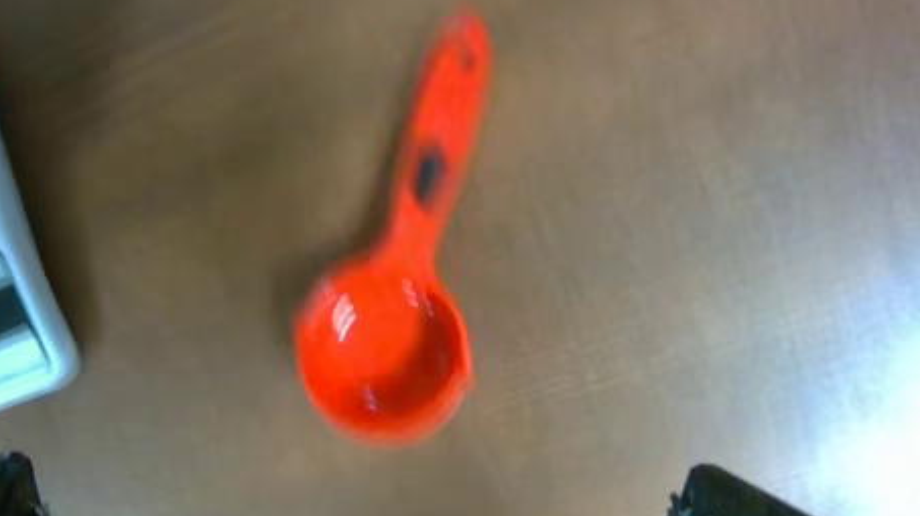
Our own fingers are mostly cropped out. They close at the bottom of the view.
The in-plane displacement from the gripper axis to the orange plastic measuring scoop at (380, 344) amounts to 0.005 metres to the right and 0.066 metres down.
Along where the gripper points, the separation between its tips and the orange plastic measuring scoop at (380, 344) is 0.143 metres.
